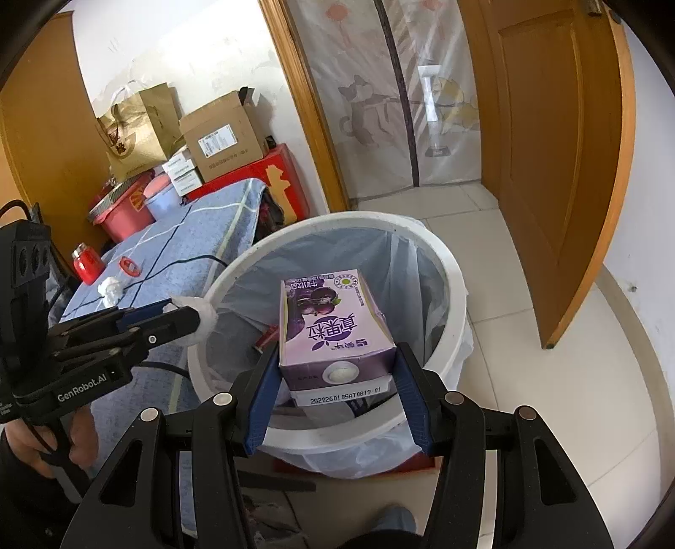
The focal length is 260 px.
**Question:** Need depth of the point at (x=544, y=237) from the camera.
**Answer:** Looks like 567 millimetres.

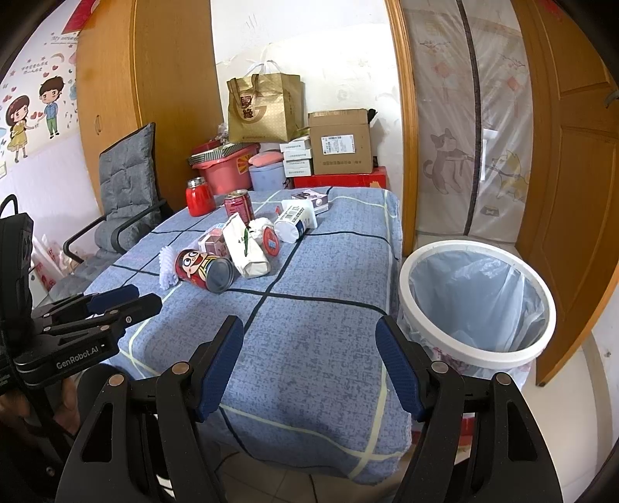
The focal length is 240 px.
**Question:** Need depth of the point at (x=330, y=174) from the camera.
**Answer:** Looks like 933 millimetres.

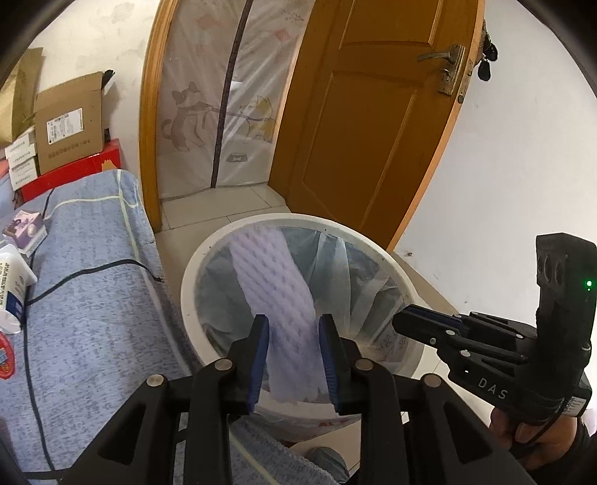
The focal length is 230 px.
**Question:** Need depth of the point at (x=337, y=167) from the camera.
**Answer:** Looks like 878 millimetres.

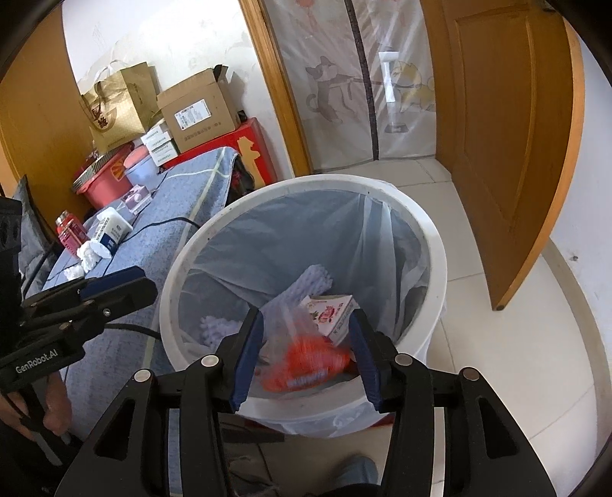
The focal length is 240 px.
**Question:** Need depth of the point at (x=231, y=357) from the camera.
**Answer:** Looks like 80 millimetres.

